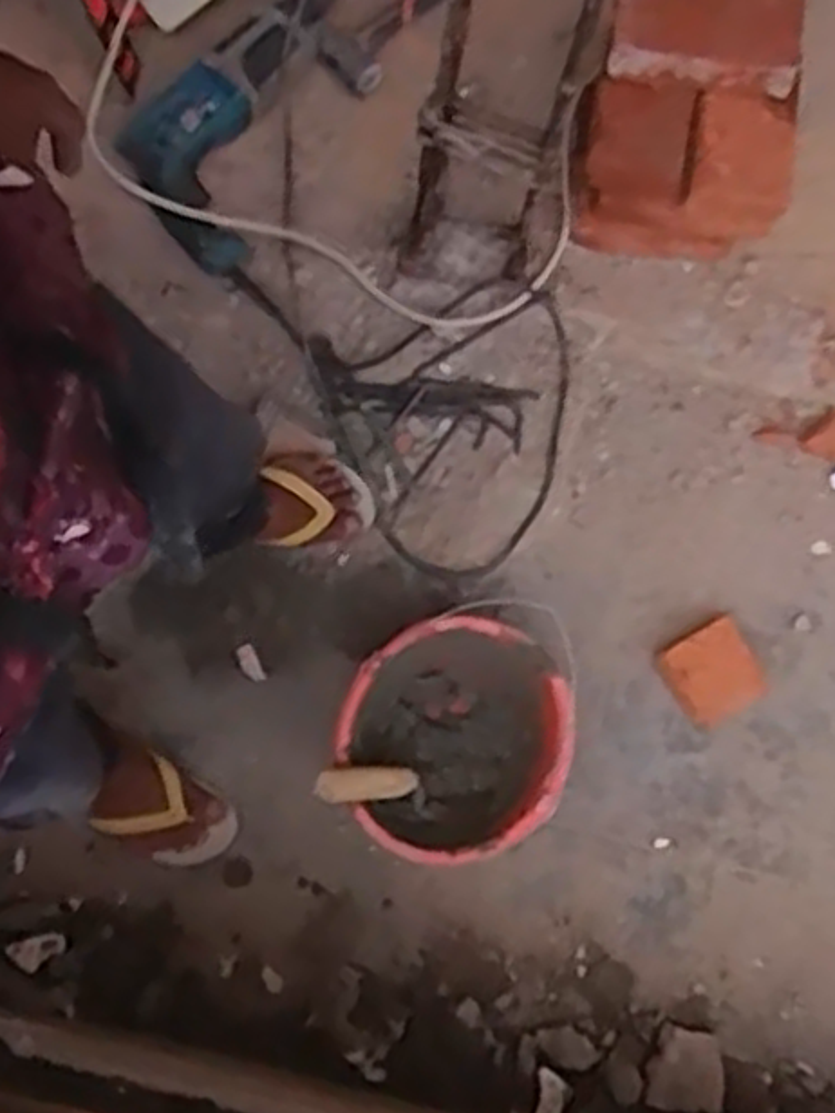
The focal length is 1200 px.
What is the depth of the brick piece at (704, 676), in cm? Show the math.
Opposite edges: (687, 632), (736, 713)
Actual size ≈ 10.9 cm
Size in the image = √((736 - 687)² + (713 - 632)²) = 95 px
Distance = focal length · actual size / size in the image = 1200 · 10.9 / 95 = 137.7 cm
